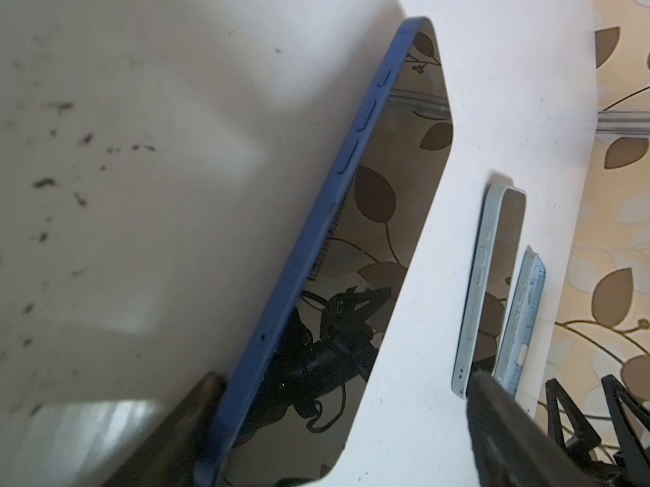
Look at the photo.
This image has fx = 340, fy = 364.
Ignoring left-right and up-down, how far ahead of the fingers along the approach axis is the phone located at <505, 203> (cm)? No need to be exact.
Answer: About 15 cm, forward only.
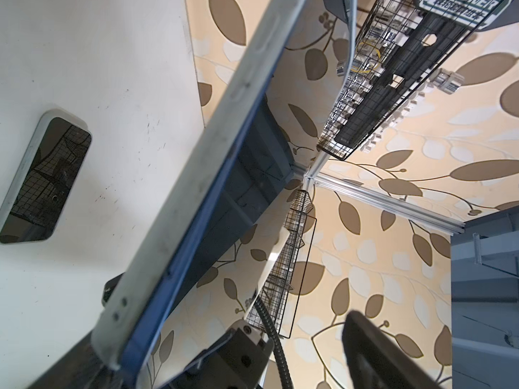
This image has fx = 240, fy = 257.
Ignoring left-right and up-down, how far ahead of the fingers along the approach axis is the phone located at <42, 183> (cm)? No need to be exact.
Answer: About 20 cm, forward only.
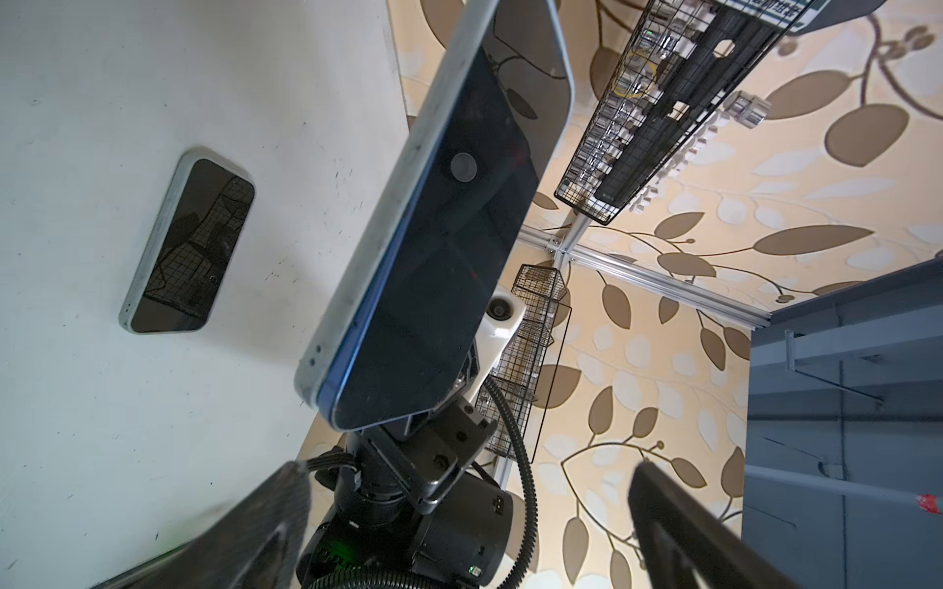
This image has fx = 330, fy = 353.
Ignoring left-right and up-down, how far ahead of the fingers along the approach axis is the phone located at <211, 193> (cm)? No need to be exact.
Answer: About 23 cm, forward only.
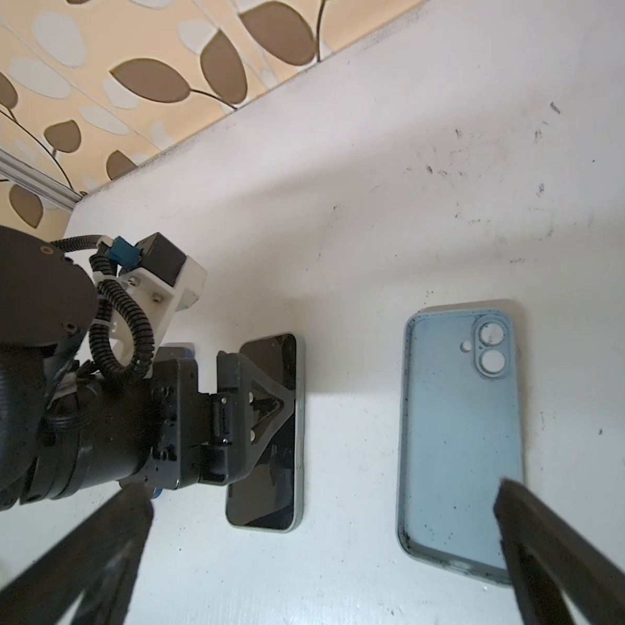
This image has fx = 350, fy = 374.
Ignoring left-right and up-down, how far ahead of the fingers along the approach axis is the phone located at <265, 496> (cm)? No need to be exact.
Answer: About 13 cm, forward only.
